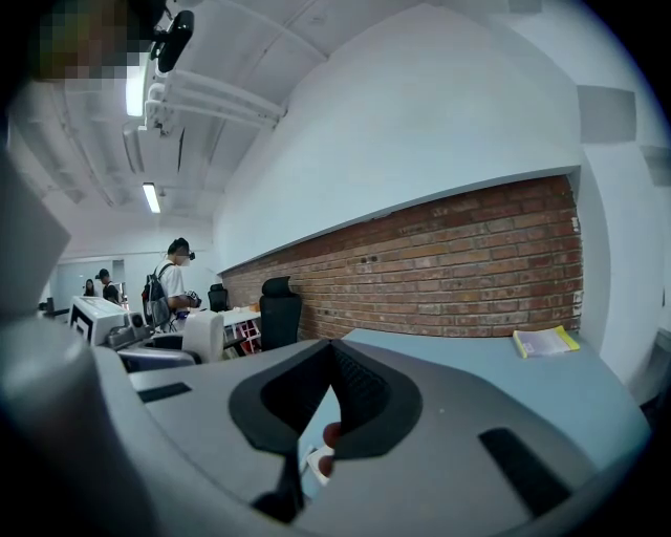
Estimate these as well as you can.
Query: For this photo, is pixel (250, 201) or pixel (373, 319) closer to the camera?
Result: Pixel (373, 319).
Query: Which lies at the greater depth: pixel (245, 227) or pixel (225, 244)?
Result: Pixel (225, 244).
Query: What's the 3D distance pixel (225, 244) to pixel (250, 201)?
Result: Around 1399 millimetres.
Query: the depth at pixel (398, 137)?
Result: Around 602 millimetres.
Query: Distance from pixel (398, 137) to pixel (373, 319)?
Result: Around 992 millimetres.
Query: Estimate the camera's range to pixel (380, 130).
Result: Around 653 millimetres.
Query: Checking: how far is pixel (380, 130) from pixel (473, 278)?
Result: Around 850 millimetres.
Query: Depth to pixel (473, 278), please.
Result: Around 578 millimetres.
